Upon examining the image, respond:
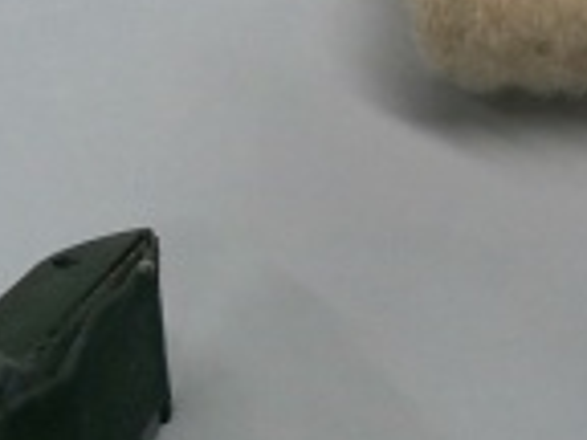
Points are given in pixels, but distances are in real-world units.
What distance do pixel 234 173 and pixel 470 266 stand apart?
0.034m

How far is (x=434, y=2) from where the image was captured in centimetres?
10.9

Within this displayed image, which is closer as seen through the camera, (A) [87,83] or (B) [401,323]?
(B) [401,323]

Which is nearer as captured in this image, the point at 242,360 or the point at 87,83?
the point at 242,360

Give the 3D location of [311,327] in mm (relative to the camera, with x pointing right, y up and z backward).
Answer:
(3, -13, -109)

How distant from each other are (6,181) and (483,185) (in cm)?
6.4

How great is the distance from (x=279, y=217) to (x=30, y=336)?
50 millimetres

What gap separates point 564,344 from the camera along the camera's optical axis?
0.104 m

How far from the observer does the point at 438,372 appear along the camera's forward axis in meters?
0.104

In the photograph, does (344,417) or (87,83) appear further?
(87,83)

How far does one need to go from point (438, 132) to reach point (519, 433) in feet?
0.142

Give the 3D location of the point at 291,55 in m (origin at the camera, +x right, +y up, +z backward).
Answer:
(0.000, 0.024, -0.131)

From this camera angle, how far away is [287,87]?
0.128 m

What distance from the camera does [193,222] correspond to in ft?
0.390

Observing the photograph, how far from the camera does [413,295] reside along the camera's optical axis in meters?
0.110

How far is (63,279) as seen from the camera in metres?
0.082

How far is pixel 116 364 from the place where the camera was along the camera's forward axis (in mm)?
80

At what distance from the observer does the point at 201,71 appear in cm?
13.1

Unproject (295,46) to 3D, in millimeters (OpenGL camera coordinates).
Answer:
(1, 25, -131)

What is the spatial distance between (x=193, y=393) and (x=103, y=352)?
32mm
